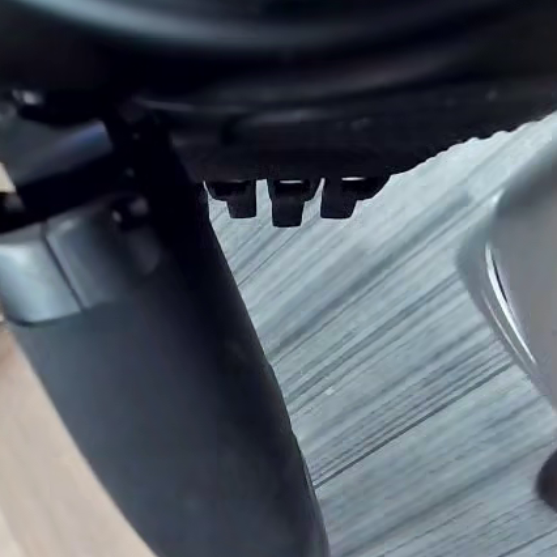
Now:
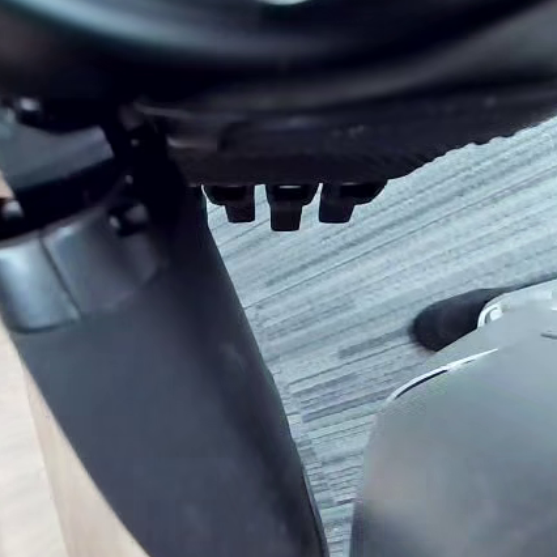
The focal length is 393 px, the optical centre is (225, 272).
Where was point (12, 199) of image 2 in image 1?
on the gripper
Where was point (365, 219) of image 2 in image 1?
hidden
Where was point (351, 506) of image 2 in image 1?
hidden
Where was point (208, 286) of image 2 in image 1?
on the gripper
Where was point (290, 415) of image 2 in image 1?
hidden
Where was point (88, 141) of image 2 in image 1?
moved
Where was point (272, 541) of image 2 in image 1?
on the gripper
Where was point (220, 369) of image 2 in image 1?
on the gripper
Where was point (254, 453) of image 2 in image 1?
on the gripper
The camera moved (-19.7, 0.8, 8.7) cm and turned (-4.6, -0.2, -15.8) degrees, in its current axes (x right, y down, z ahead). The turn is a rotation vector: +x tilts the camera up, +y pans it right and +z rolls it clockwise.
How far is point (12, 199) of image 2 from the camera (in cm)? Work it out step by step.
Match in image 1: it moves with the camera, so can't triangulate
Estimated depth ≈ 5.5 cm
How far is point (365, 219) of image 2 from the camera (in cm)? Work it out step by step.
Match in image 1: hidden, so can't triangulate
Estimated depth ≈ 58.1 cm
